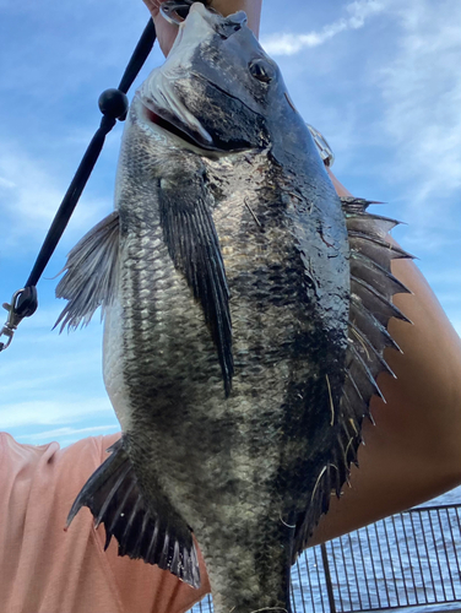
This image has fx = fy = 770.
max dimension of the black cord at 91,155 (mm) = 185
the black cord at 91,155 width estimate (mm) = 8
camera-to-black cord at 91,155 distance (mm) = 464
